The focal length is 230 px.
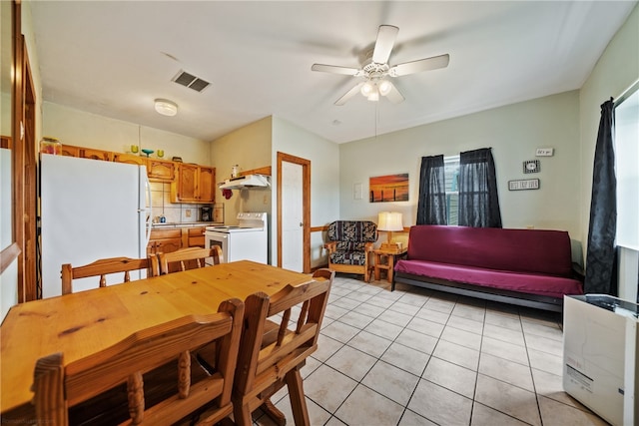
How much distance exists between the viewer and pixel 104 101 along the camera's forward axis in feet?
9.87

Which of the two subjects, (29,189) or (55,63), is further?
(55,63)

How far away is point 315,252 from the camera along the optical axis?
4375 millimetres

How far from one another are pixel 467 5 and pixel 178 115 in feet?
12.1

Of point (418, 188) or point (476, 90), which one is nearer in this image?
point (476, 90)

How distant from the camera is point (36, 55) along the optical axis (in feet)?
6.91

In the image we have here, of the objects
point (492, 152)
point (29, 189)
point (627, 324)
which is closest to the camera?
point (627, 324)

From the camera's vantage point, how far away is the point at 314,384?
154cm

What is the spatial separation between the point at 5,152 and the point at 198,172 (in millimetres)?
3486

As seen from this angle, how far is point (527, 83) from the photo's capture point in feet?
8.62

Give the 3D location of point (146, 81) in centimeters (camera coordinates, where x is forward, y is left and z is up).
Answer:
(258, 197, 150)

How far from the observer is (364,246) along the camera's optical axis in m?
4.03

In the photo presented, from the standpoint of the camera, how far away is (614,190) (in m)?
1.97

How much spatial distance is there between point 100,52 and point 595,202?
4.82 meters

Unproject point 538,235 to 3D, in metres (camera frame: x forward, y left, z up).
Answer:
(2.81, -2.72, -0.28)

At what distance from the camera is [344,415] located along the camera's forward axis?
1307 mm

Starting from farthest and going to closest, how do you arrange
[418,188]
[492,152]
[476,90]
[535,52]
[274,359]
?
1. [418,188]
2. [492,152]
3. [476,90]
4. [535,52]
5. [274,359]

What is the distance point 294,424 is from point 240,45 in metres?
2.85

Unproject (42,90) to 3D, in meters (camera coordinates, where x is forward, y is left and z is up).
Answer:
(2.71, 3.31, 1.47)

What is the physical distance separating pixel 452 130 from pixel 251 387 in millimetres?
4138

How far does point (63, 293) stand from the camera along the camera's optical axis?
1.11 meters

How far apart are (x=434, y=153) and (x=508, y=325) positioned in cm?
258

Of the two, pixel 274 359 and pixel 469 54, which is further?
pixel 469 54
